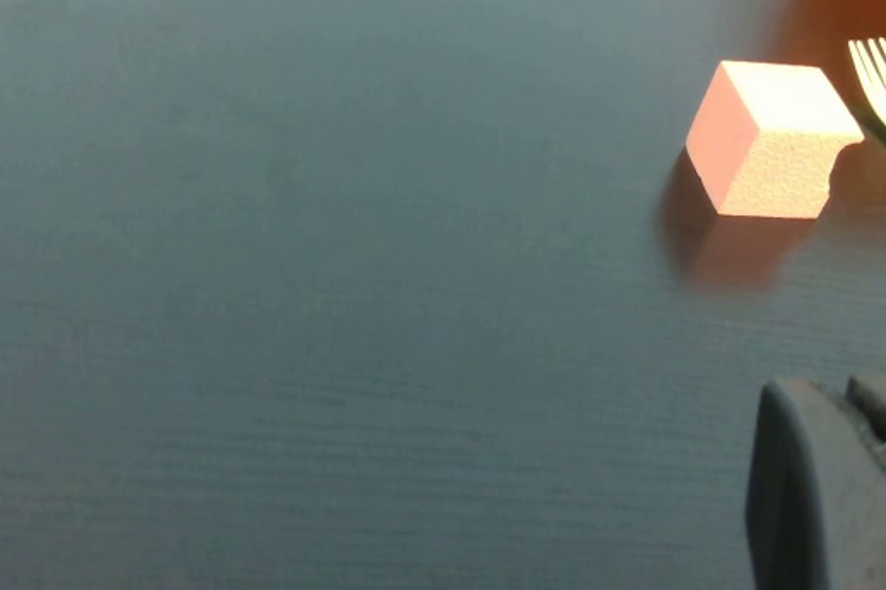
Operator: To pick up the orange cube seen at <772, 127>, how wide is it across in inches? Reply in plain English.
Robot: I'd say 2.1 in.
